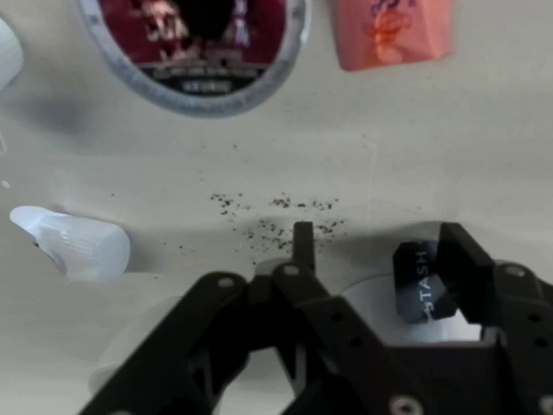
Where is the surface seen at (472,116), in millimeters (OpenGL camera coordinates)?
(64, 30, -136)

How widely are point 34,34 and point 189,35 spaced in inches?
3.36

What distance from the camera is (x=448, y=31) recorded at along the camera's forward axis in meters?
0.120

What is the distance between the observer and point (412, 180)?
156 mm

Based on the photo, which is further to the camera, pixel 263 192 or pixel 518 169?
pixel 263 192

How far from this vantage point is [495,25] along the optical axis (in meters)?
0.118

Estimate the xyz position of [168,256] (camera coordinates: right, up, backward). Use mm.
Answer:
(-53, -24, -210)

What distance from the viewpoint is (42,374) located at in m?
0.324

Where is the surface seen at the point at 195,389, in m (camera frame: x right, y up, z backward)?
(-0.016, -0.036, -0.084)

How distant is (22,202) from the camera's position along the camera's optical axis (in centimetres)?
20.5

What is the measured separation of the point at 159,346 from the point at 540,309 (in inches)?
3.41

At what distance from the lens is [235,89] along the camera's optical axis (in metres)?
0.098

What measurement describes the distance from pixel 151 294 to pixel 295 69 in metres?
0.151

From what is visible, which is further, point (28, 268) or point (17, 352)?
point (17, 352)

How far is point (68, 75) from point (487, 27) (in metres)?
0.141

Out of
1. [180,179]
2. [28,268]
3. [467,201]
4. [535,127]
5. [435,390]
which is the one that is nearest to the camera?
[435,390]

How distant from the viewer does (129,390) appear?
82 mm

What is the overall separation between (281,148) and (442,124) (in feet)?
0.188

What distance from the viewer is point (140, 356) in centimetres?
9.1

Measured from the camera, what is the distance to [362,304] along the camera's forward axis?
18.7cm

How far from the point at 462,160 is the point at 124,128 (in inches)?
4.98

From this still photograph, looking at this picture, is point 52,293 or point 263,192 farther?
point 52,293

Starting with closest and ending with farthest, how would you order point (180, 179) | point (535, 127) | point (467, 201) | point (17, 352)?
point (535, 127)
point (467, 201)
point (180, 179)
point (17, 352)
